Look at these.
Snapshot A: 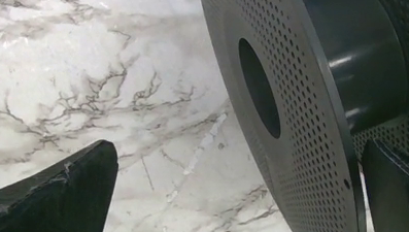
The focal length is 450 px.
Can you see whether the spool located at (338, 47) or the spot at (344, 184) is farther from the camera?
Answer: spool located at (338, 47)
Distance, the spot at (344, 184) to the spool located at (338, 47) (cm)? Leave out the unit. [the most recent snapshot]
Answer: 6.3
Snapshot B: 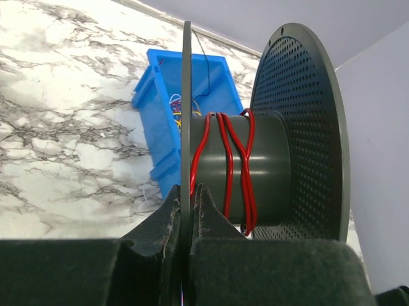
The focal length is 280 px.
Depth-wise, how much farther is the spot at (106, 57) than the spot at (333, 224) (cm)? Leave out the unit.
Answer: 39.1
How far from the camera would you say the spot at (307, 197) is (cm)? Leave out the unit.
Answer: 13.8
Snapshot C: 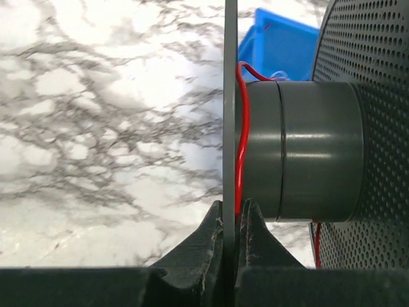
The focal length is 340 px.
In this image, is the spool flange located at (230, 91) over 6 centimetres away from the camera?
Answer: yes
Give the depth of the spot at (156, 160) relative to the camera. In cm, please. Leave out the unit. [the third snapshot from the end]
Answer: 38.1
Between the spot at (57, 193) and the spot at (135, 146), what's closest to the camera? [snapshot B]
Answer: spot at (57, 193)
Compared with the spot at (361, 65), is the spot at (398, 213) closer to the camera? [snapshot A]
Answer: yes
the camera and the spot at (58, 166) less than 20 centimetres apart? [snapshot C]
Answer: no
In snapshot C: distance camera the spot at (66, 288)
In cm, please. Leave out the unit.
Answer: 3.5
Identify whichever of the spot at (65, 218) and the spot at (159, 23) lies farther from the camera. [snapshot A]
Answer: spot at (159, 23)
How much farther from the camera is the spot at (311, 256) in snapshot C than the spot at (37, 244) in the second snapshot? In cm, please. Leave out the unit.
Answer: 46.4
